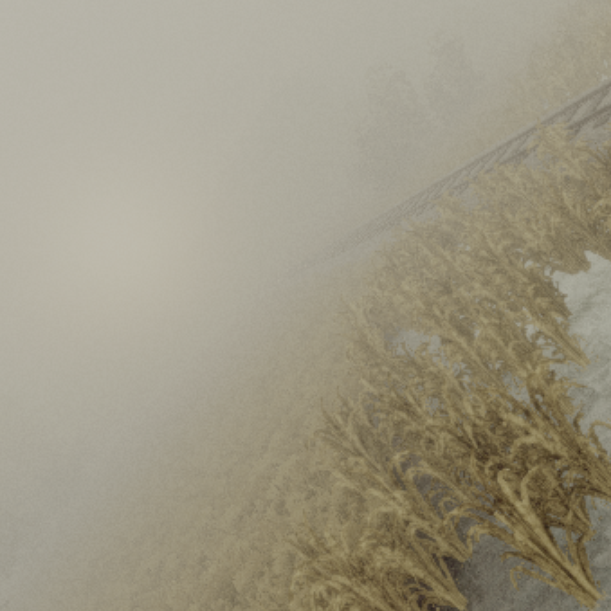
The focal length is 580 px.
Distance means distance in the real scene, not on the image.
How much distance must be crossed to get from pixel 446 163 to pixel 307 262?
21849mm

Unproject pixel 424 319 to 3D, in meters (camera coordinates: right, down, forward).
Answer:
(2.40, 0.21, 11.62)

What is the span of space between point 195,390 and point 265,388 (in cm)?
2621

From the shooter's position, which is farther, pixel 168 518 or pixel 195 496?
pixel 168 518

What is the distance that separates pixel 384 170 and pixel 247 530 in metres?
31.3

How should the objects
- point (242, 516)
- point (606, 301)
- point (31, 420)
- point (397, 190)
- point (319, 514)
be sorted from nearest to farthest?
point (606, 301) → point (319, 514) → point (242, 516) → point (397, 190) → point (31, 420)

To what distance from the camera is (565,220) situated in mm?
9853

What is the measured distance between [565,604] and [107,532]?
29803mm

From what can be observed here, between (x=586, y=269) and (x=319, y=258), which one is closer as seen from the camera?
(x=586, y=269)

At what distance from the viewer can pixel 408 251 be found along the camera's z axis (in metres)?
16.8

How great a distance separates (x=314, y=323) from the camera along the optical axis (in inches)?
1077

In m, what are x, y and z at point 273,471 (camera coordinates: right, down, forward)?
(-0.83, 4.34, 16.73)

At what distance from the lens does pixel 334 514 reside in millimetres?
11336

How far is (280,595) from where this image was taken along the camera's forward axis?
1080 centimetres

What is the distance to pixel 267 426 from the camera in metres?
19.8

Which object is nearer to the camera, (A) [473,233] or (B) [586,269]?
(B) [586,269]

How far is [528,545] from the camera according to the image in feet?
19.3

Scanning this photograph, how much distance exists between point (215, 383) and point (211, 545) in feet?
78.8

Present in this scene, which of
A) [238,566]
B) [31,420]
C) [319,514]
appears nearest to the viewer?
[319,514]
